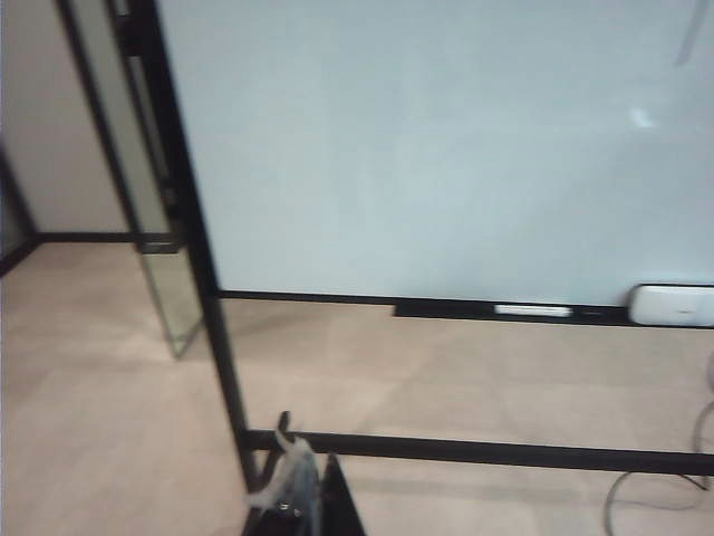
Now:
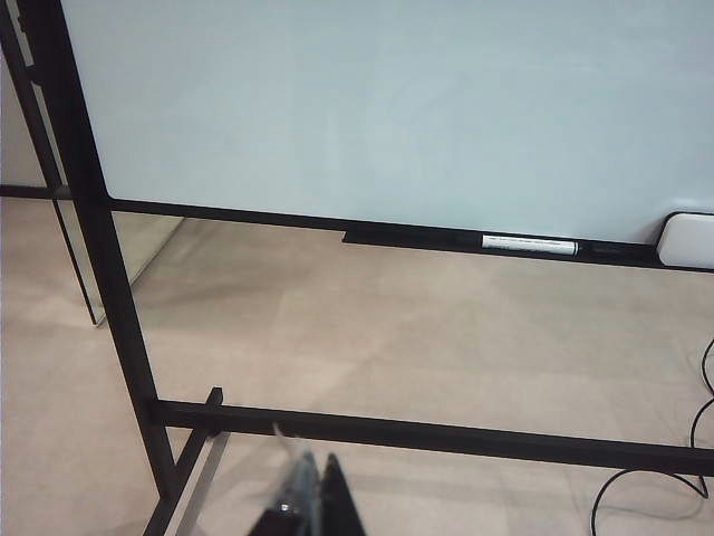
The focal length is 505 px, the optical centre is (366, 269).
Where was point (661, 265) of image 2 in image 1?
[634, 323]
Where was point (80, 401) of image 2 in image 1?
[171, 426]
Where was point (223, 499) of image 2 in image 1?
hidden
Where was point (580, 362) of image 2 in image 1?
[598, 373]
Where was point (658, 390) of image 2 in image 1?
[669, 396]
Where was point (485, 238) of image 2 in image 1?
[499, 307]
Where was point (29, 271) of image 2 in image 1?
[110, 312]
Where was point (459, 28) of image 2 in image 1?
[468, 173]
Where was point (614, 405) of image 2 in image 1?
[628, 412]
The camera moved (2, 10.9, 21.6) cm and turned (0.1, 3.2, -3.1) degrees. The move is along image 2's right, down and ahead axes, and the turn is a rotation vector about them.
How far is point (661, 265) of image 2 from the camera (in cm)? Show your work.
Match in image 1: (634, 323)
Lens distortion: small
Corrected for the turn = (634, 323) rotated by (-0.1, -3.2, 3.1) degrees = (596, 336)
Parallax in y = 336 - 265 = 71 px
Pixels from centre = 336 - 269 = 67 px
Depth = (focal length · move down - pixels from centre · move ahead) / parallax = (505 · 10.9 - 67 · 21.6) / 71 = (5504.5 - 1447.2) / 71 = 4057.3 / 71 = 57.1 cm
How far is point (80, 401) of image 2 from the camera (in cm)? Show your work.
Match in image 1: (171, 426)
Lens distortion: small
Corrected for the turn = (171, 426) rotated by (-0.1, -3.2, 3.1) degrees = (129, 419)
Parallax in x = 129 - 80 = 49 px
Pixels from centre = 129 - 366 = -237 px
Depth = (focal length · move right - pixels from centre · move ahead) / parallax = (505 · 2 - (-237) · 21.6) / 49 = (1010 - (-5119.2)) / 49 = 6129.2 / 49 = 125.1 cm
